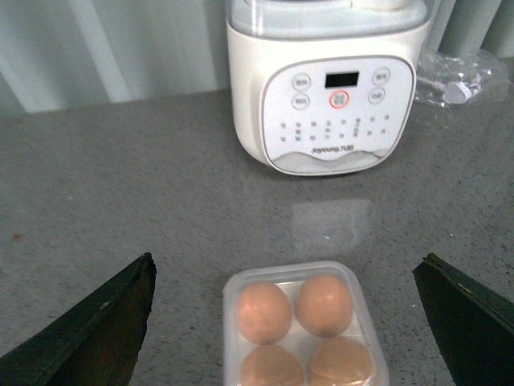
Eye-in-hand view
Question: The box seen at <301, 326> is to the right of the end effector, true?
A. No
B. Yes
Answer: B.

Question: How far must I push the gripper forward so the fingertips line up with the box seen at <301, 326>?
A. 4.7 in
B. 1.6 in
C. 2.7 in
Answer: C.

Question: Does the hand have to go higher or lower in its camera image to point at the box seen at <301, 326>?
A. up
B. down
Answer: B.

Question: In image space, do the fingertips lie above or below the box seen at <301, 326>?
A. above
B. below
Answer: A.

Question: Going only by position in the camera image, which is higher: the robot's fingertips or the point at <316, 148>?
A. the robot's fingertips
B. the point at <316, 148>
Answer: B.

